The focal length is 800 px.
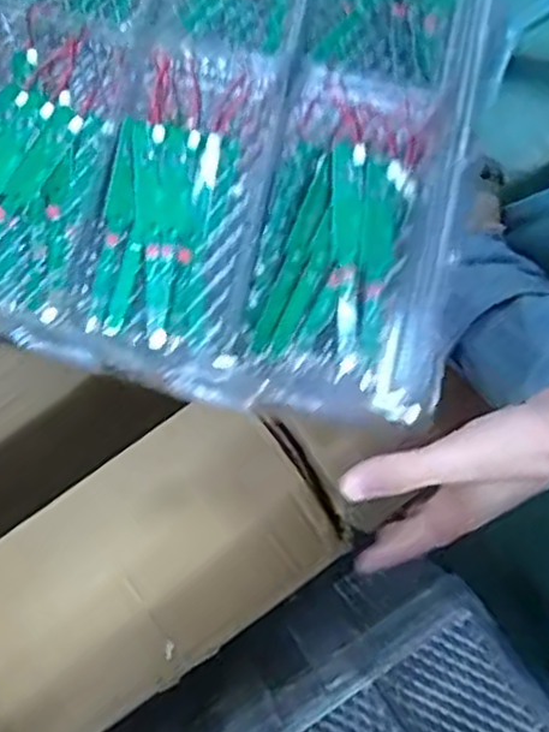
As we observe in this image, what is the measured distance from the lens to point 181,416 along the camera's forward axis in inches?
23.98

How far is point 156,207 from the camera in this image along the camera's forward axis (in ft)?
1.648

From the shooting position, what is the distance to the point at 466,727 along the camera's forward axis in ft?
2.581

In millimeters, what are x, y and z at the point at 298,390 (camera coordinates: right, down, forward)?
(12, 13, 513)

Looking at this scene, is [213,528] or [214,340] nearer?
[214,340]

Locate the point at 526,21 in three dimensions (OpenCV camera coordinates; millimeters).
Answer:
(237, -334, 790)

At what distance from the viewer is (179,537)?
61.8cm

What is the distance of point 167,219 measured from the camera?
0.502 m

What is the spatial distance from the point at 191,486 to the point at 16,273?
220 millimetres

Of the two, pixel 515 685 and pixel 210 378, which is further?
pixel 515 685

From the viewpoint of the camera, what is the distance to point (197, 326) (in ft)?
1.654

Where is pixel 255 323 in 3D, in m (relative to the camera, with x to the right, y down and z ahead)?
(-0.014, -0.028, 0.507)

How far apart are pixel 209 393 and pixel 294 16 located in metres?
0.263

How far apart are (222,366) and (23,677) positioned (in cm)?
28.9

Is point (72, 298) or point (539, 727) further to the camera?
point (539, 727)

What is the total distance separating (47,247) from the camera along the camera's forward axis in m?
0.494

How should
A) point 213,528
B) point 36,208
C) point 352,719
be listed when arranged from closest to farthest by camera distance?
point 36,208, point 213,528, point 352,719

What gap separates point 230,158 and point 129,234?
0.280 ft

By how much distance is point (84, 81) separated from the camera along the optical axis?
50.4cm

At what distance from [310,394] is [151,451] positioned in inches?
6.15

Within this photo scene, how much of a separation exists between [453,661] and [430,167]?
0.461m

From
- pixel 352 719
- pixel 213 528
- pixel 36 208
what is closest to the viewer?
pixel 36 208

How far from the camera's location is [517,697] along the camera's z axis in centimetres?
78.4
